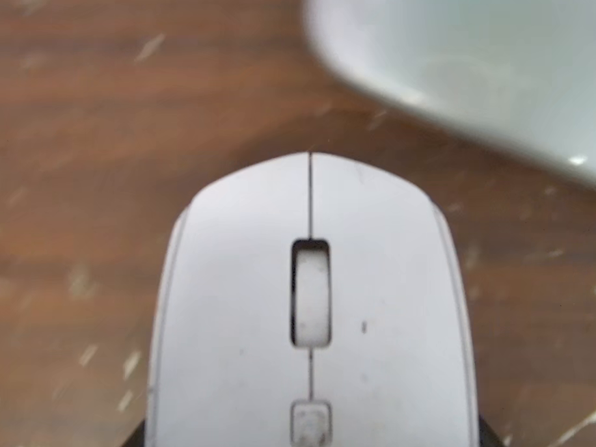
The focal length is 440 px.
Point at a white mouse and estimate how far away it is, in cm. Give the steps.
Location: (312, 441)
Edge pixels: (150, 375), (473, 375)
Span in the image = 473 - 150 = 323 px
True span: about 5.3 cm
Depth = focal length * true span / span in the image = 440 * 5.3 / 323 = 7.2 cm
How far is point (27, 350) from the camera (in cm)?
9.7
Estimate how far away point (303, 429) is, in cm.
6.9
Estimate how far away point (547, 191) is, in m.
0.096
